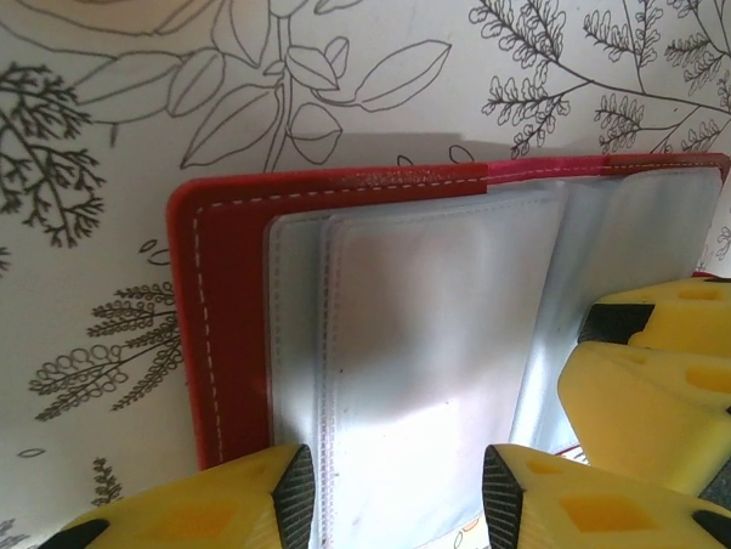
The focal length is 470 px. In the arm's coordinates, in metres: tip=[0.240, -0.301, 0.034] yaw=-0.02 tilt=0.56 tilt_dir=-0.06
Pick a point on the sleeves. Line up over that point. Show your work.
Sleeves: pixel (411, 316)
Spot straight below the gripper: (374, 435)
Gap right in the image ≈ 0.009 m
Gap up in the image ≈ 0.027 m
Image right, in the arm's axes = (cos(yaw), sin(yaw)) = (cos(-0.02), sin(-0.02)) = (1.000, -0.020)
Image up, in the arm's axes = (-sin(yaw), cos(yaw)) = (0.020, 1.000)
Move = gap right * image right + gap up * image up = 0.009 * (1.000, -0.020) + 0.027 * (0.020, 1.000) = (0.010, 0.027) m
Target = tip + move = (0.240, -0.301) + (0.010, 0.027) = (0.250, -0.274) m
Length of the move = sqrt(0.010^2 + 0.027^2) = 0.029 m
Already lined up (within 0.02 m)? 0.029 >= 0.02, so no
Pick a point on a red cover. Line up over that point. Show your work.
Red cover: pixel (222, 329)
Spot straight below the gripper: (374, 435)
Gap right in the image ≈ -0.025 m
Gap up in the image ≈ 0.034 m
Image right, in the arm's axes = (cos(yaw), sin(yaw)) = (cos(-0.02), sin(-0.02)) = (1.000, -0.020)
Image up, in the arm's axes = (-sin(yaw), cos(yaw)) = (0.020, 1.000)
Move = gap right * image right + gap up * image up = -0.025 * (1.000, -0.020) + 0.034 * (0.020, 1.000) = (-0.024, 0.035) m
Target = tip + move = (0.240, -0.301) + (-0.024, 0.035) = (0.216, -0.266) m
Length of the move = sqrt((-0.024)^2 + 0.035^2) = 0.042 m
Already lined up (within 0.02 m)? 0.042 >= 0.02, so no
